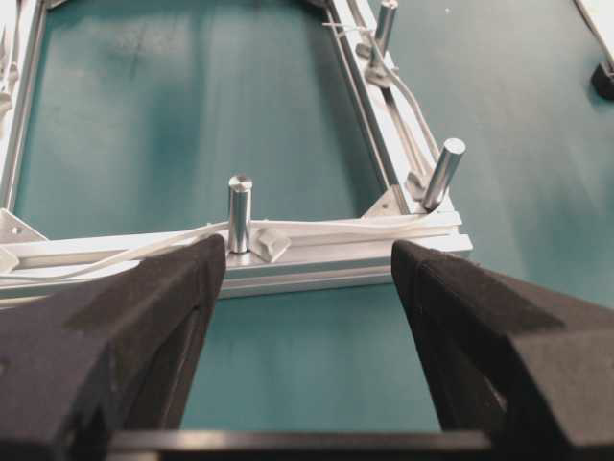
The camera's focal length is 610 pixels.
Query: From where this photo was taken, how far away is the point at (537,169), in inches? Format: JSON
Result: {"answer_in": 18.2}
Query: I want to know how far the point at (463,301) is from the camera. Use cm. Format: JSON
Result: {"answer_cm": 10.9}
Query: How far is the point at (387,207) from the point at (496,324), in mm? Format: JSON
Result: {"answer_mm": 295}
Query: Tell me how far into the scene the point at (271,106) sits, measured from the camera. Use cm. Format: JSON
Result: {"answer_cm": 47.9}
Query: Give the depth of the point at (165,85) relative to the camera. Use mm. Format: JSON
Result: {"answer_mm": 482}
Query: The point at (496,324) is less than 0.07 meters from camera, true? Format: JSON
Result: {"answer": false}
